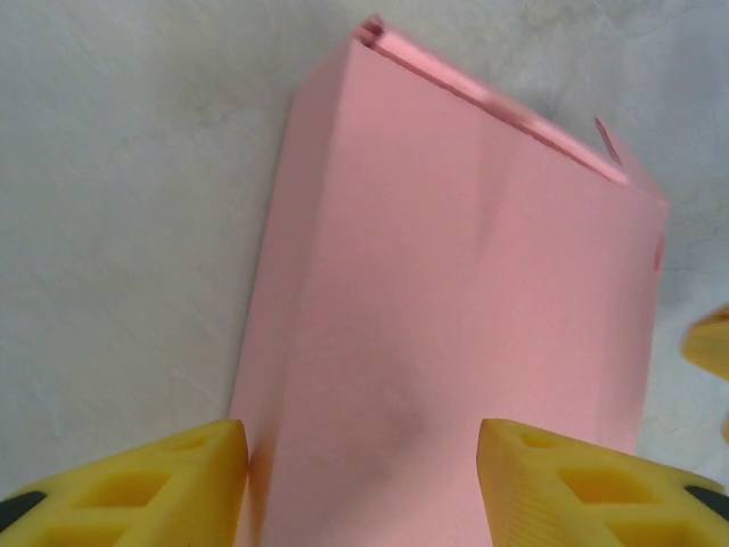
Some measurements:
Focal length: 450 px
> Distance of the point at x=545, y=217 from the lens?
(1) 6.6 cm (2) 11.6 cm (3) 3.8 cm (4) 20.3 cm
(2)
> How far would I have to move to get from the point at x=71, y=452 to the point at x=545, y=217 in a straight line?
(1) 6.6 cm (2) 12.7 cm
(2)
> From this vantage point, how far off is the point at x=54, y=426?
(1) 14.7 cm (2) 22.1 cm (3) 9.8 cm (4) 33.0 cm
(3)
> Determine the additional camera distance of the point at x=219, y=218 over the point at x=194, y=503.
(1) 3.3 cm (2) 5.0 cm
(2)
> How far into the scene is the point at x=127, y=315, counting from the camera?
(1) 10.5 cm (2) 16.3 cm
(1)
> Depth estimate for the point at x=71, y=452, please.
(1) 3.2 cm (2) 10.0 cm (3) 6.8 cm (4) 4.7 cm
(2)
